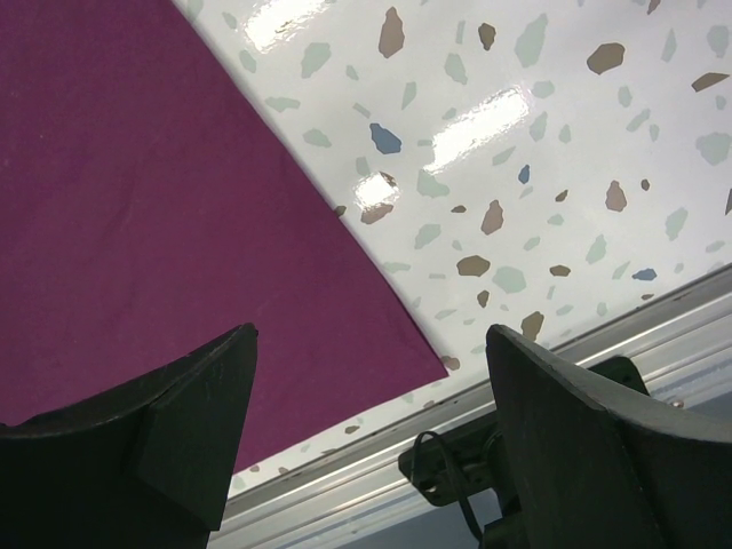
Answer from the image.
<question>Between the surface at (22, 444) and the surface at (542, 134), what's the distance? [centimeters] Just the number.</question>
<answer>26.4</answer>
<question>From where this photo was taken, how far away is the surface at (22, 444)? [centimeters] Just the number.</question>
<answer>5.0</answer>
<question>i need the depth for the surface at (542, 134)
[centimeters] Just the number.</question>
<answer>25.3</answer>
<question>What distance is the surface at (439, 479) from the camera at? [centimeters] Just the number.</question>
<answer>37.8</answer>
